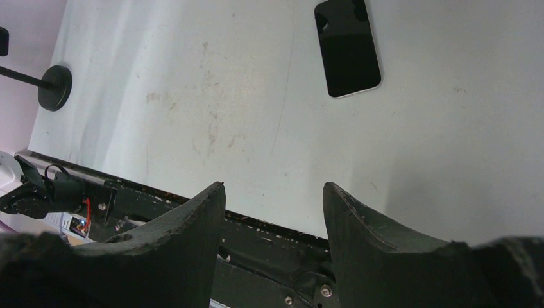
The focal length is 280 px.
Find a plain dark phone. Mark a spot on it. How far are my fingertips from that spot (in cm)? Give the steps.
Where the fingertips would meet: at (273, 187), depth ≈ 14.9 cm
Plain dark phone: at (346, 41), depth ≈ 37.3 cm
Forward = object depth - fingertip depth = 37.3 - 14.9 = 22.4 cm
Right of the fingertips ≈ 9.9 cm
Down from the fingertips ≈ -17.1 cm
Total distance = sqrt(forward^2 + right^2 + down^2) = sqrt(22.4^2 + 9.9^2 + (-17.1)^2) = 29.9 cm
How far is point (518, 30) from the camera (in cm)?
30.1
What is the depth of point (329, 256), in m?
0.348
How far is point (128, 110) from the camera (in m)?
0.550
